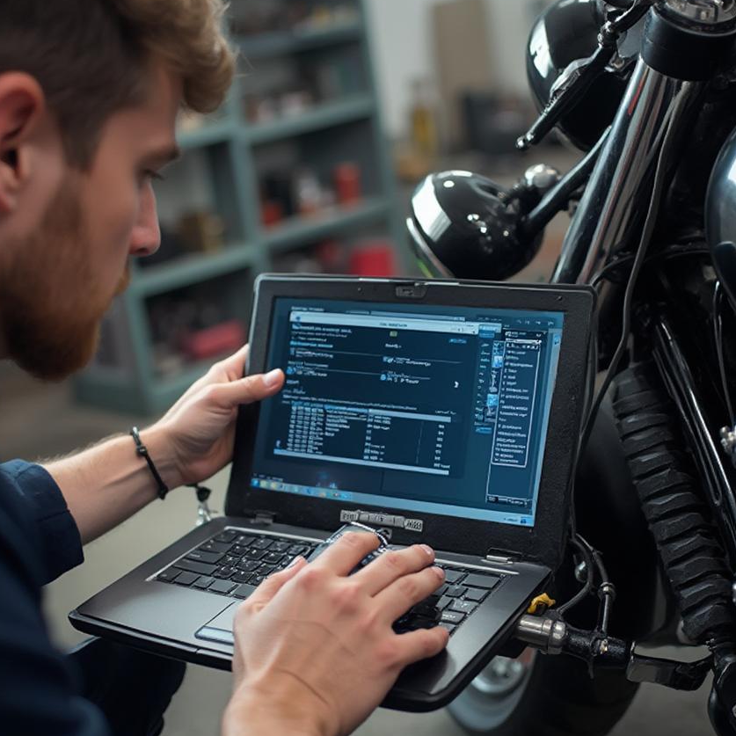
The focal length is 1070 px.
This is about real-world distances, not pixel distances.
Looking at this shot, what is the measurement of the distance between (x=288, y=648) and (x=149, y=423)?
270 centimetres

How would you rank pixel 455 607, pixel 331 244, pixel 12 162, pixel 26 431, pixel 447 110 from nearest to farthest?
pixel 12 162
pixel 455 607
pixel 26 431
pixel 331 244
pixel 447 110

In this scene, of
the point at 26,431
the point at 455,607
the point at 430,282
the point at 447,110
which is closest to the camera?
the point at 455,607

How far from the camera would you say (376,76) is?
4402 mm

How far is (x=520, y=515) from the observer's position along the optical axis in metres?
1.02

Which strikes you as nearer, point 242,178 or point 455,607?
point 455,607

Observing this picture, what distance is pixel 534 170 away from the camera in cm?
132

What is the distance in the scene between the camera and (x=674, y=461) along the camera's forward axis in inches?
41.1

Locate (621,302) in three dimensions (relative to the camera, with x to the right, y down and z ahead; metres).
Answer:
(0.27, -0.07, 1.13)

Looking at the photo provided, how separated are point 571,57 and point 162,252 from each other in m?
2.60

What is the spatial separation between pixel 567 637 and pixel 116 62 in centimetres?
60

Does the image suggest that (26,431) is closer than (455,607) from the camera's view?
No

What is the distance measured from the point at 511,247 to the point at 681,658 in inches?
31.7

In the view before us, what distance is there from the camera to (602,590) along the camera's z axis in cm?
101

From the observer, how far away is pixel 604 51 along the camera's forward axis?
1.06 meters

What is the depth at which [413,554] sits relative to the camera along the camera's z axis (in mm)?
891

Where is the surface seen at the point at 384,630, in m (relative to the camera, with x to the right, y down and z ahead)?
(0.01, 0.20, 0.82)

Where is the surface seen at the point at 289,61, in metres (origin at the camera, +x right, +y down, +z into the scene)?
(-0.32, -1.27, 4.47)

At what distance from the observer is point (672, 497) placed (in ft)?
3.38

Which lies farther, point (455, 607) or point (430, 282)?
point (430, 282)

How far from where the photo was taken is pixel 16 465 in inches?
44.9

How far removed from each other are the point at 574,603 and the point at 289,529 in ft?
1.02

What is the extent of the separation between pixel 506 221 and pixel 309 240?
318 centimetres
